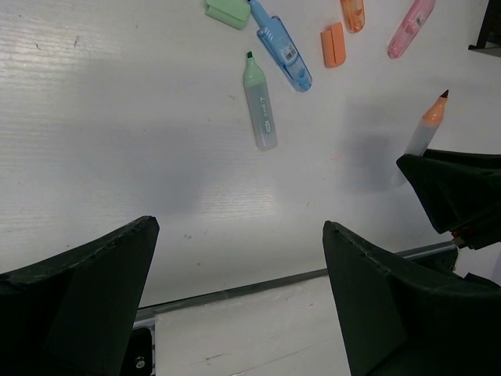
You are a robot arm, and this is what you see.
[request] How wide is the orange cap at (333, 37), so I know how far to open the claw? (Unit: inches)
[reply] Around 1.0 in, I'd say.
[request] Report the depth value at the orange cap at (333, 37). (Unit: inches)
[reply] Roughly 13.1 in.
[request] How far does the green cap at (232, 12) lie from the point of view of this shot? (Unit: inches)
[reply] 10.9 in, roughly.
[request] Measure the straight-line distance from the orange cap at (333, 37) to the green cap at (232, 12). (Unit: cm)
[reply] Roughly 12.0 cm.
